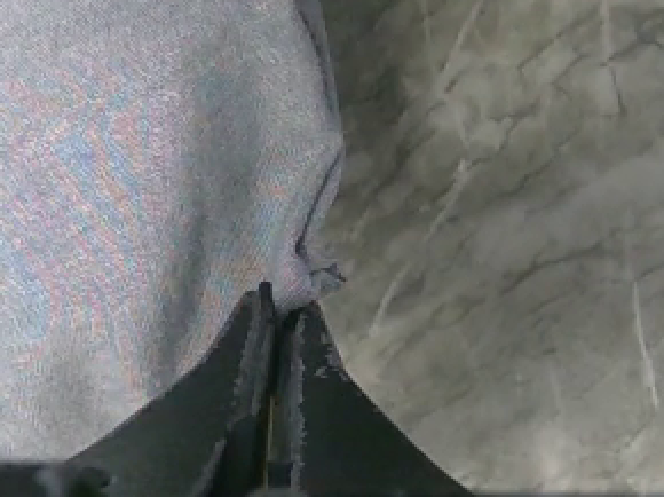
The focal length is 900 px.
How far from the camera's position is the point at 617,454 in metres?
0.22

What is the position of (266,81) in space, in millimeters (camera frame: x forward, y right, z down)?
(161, -12, -30)

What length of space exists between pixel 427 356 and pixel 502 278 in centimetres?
2.6

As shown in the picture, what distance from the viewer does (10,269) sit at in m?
0.18

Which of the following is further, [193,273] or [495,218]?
[495,218]

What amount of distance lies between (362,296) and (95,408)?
69 mm

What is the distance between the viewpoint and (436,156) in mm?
210

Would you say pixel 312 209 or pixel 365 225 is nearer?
pixel 312 209

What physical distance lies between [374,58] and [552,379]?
0.09 meters

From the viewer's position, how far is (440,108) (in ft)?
0.68

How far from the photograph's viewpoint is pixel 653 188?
0.691 ft

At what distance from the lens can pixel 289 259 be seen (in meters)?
0.15

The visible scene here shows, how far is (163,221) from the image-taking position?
0.17 meters

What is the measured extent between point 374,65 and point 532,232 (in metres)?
0.05

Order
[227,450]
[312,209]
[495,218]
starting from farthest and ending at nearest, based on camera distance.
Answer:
[495,218]
[312,209]
[227,450]

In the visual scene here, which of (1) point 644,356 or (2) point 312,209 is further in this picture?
(1) point 644,356

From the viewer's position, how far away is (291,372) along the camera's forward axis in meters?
0.11

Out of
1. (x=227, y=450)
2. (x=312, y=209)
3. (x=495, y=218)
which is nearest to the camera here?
(x=227, y=450)

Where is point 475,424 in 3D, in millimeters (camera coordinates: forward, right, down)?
(221, 35, 43)

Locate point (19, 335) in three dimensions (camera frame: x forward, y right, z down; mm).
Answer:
(178, -62, 17)

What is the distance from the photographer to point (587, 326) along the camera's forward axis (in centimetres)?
21.6

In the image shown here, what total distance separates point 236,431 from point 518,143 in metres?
0.14

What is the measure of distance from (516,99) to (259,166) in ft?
0.24
